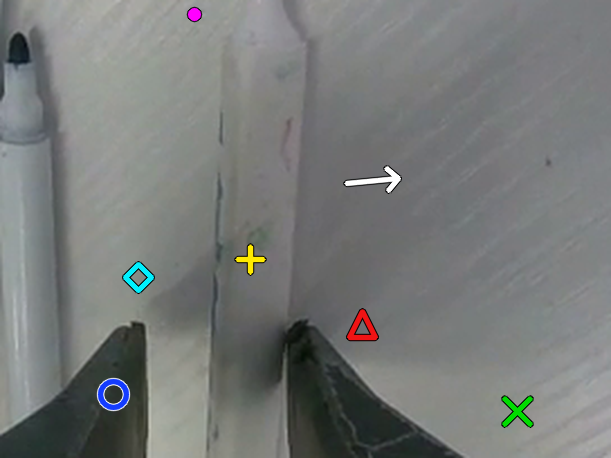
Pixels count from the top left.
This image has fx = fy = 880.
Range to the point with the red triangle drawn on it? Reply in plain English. Roughly 15cm from the viewpoint.
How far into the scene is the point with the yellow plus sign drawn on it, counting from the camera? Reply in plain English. Looks like 14cm.
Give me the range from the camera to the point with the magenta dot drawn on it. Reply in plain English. 13cm.
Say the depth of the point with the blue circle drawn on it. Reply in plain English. The depth is 11cm.
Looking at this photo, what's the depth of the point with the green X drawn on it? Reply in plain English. It's 15cm away.
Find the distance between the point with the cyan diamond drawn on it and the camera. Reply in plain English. 15cm from the camera.
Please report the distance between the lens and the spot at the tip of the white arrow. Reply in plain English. Roughly 14cm.
